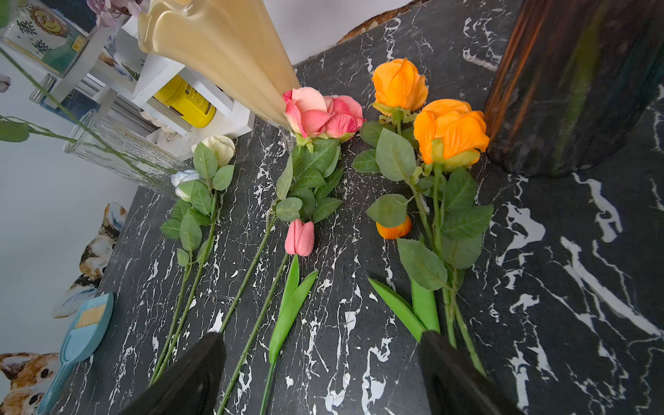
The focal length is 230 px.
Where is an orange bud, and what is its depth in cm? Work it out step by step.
Position in the image: (393, 230)
Opposite edges: (378, 232), (411, 225)
Apparent size = √((411 - 378)² + (232 - 225)²) = 34 px
Physical size ≈ 3.5 cm
Distance from the camera = focal length × physical size / apparent size = 230 × 3.5 / 34 = 23.7 cm
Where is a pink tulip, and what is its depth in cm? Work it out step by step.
Position in the image: (300, 237)
Opposite edges: (286, 235), (314, 240)
Apparent size = √((314 - 286)² + (240 - 235)²) = 28 px
Physical size ≈ 3.5 cm
Distance from the camera = focal length × physical size / apparent size = 230 × 3.5 / 28 = 28.8 cm
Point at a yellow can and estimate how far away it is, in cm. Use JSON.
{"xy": [183, 100], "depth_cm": 50.3}
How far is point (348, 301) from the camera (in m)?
0.27
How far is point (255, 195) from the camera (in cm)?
41.3
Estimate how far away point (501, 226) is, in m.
0.22
